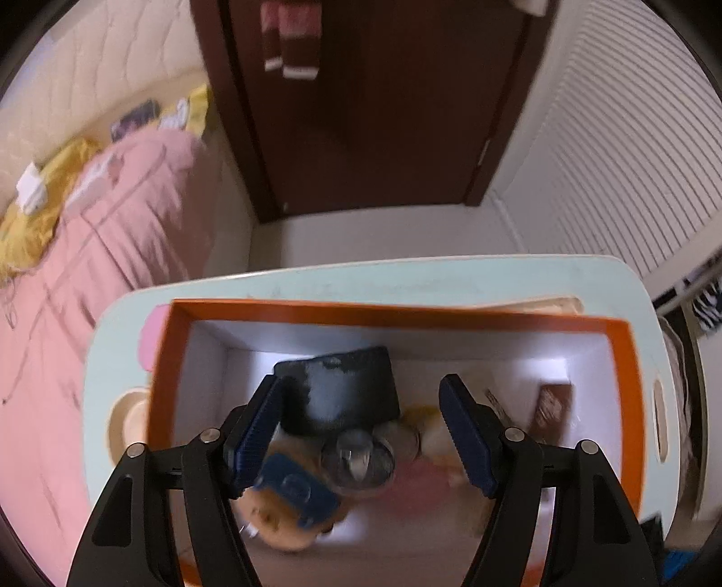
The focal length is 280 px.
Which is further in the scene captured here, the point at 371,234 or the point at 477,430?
the point at 371,234

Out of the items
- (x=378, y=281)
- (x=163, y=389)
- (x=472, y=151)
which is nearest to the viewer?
(x=163, y=389)

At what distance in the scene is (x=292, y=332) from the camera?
13.0cm

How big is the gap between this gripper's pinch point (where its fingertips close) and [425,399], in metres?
0.049

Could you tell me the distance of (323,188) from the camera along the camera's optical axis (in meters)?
0.812

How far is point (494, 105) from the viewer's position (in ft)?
1.792

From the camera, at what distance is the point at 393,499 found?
12.9 cm

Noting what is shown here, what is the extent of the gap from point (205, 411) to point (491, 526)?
0.141 metres

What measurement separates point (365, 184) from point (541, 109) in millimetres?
596

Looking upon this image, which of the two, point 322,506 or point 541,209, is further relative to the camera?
point 541,209

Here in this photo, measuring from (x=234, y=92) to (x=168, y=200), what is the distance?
32.7 cm

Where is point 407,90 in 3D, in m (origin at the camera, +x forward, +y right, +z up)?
(0.516, 0.115, 0.523)

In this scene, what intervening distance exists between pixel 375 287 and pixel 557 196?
2.277 feet

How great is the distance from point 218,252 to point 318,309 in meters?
0.528

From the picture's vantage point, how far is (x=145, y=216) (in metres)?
0.316

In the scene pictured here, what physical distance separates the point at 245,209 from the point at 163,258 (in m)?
0.508

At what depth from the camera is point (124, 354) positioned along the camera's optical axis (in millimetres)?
160

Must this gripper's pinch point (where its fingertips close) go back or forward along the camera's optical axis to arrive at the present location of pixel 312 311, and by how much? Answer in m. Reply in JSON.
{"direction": "back", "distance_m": 0.020}

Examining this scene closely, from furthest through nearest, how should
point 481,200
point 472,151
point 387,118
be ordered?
point 481,200, point 472,151, point 387,118

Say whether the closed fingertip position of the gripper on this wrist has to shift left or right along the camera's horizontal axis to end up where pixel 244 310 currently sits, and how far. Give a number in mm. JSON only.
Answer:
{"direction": "left", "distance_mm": 49}

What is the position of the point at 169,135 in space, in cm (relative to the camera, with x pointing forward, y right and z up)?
(37.6, -38.0, 33.9)

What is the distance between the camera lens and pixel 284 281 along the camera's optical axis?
0.189 meters

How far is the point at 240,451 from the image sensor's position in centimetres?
6.7

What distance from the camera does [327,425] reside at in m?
0.120

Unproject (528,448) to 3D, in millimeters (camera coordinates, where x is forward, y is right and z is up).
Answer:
(62, 49, -41)

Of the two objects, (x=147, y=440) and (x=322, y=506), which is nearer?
(x=147, y=440)

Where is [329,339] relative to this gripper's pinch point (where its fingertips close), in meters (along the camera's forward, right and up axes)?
(0.006, -0.015, 0.018)
